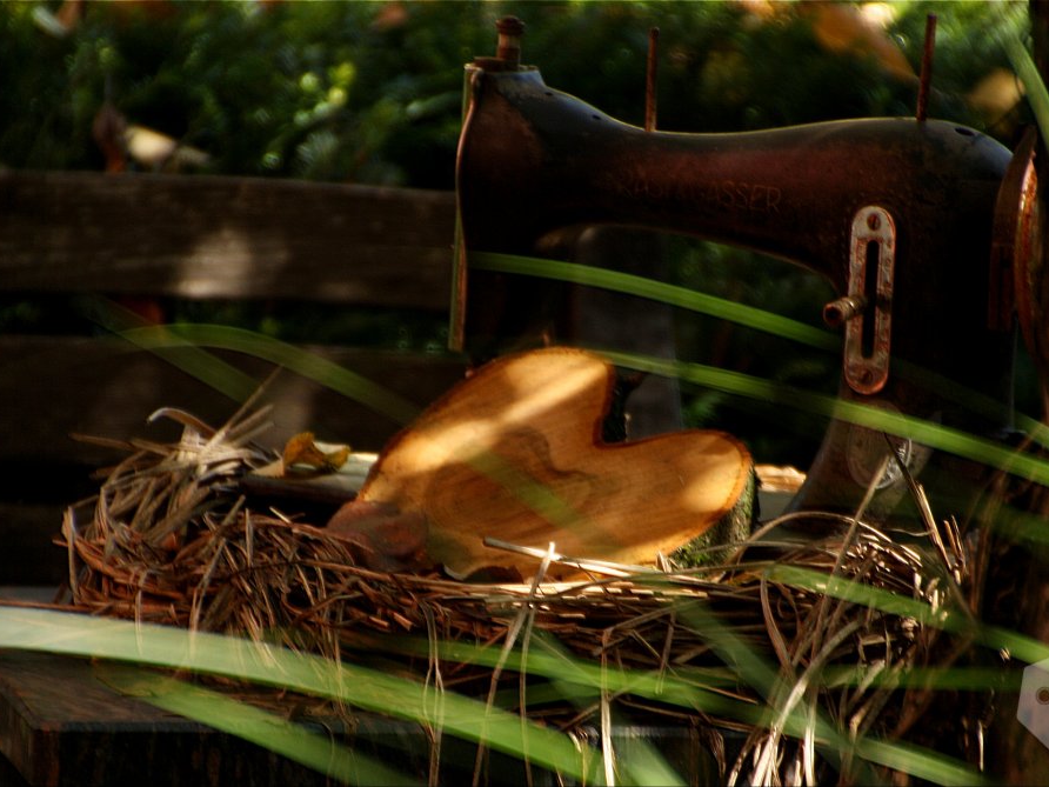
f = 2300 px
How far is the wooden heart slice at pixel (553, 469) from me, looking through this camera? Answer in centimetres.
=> 124.7 centimetres.
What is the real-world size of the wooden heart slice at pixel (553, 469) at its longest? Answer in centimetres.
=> 20.0 centimetres.
